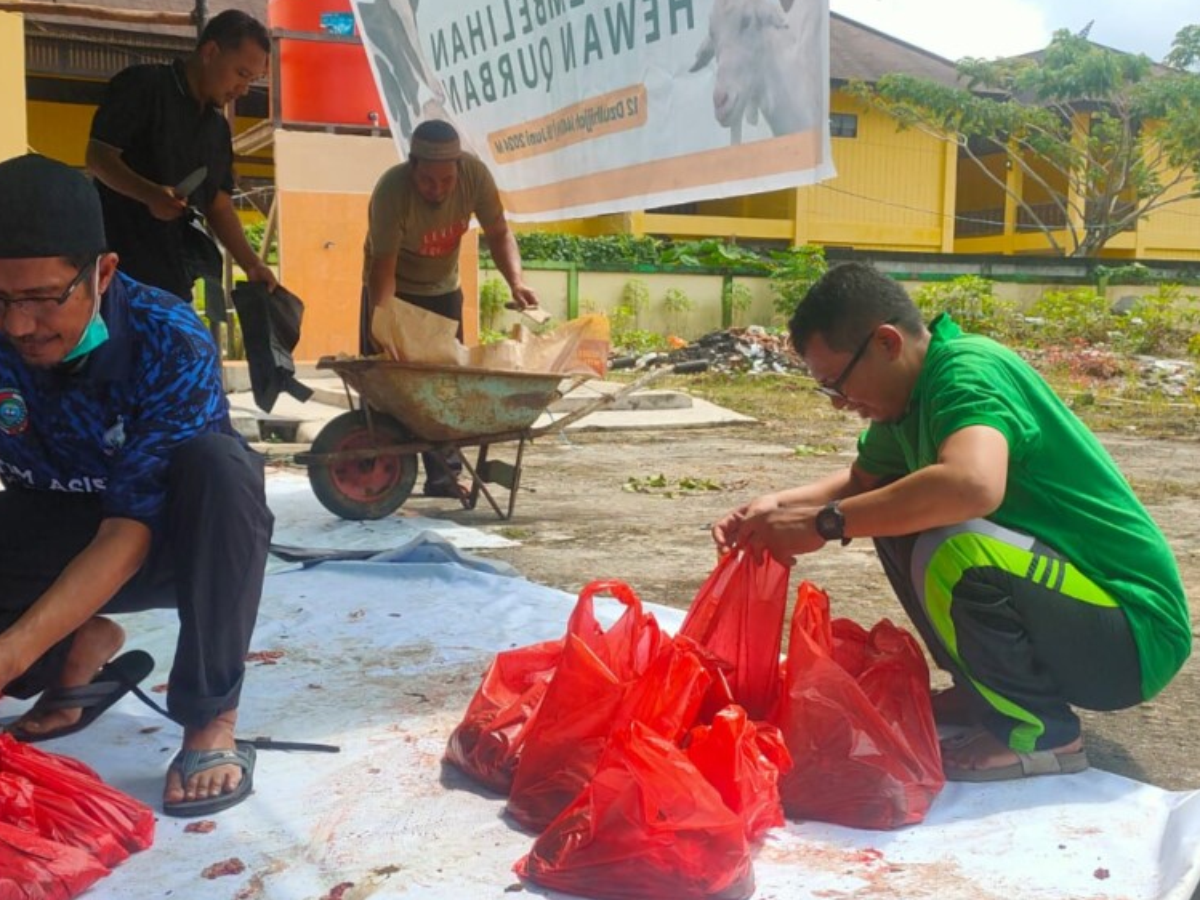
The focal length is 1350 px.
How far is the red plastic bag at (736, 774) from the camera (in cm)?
217.2
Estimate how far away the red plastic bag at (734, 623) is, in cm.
255.3
